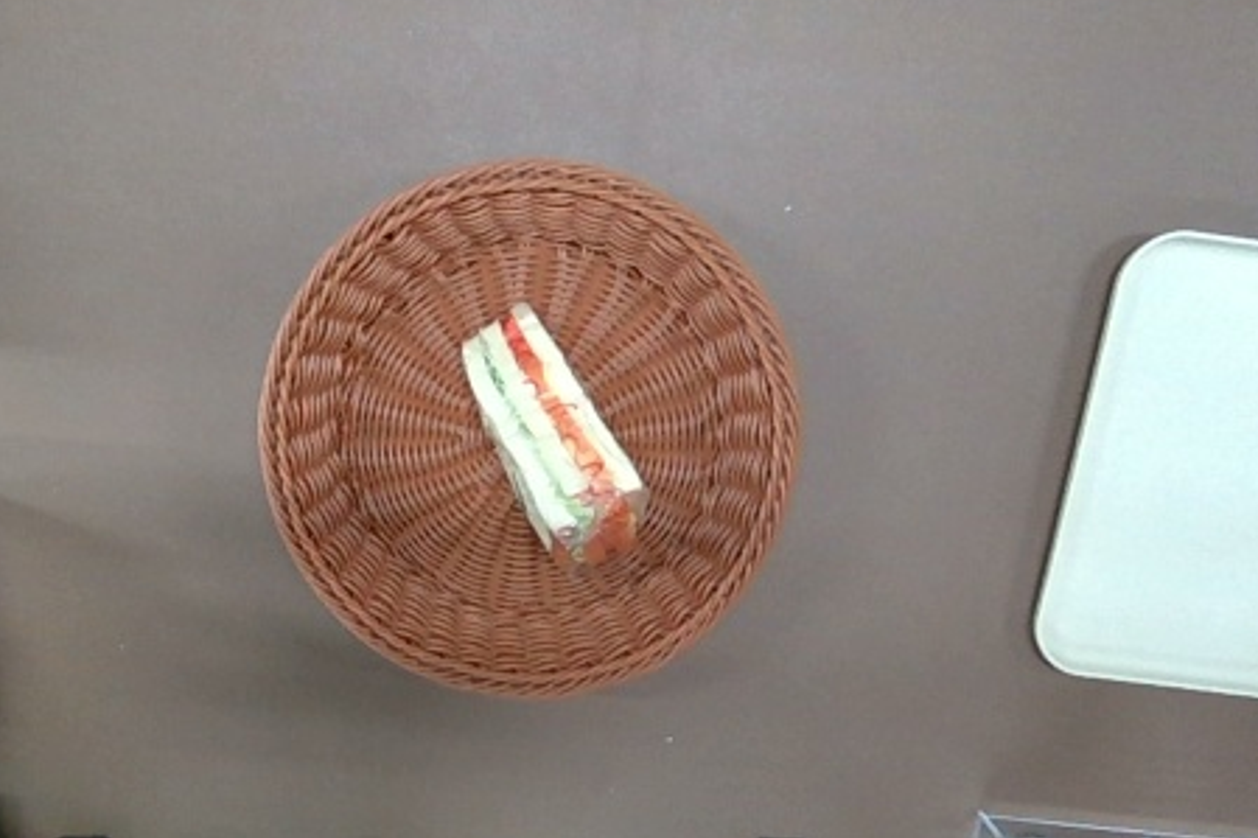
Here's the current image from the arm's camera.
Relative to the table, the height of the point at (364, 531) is 20 millimeters.
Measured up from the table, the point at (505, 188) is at 47 millimeters.
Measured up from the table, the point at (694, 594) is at 43 millimeters.
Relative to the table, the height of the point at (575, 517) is 135 millimeters.
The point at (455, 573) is 16 millimeters above the table.
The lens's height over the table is 640 millimeters.
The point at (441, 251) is 20 millimeters above the table.
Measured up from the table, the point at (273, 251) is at 0 millimeters.
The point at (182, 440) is 0 millimeters above the table.
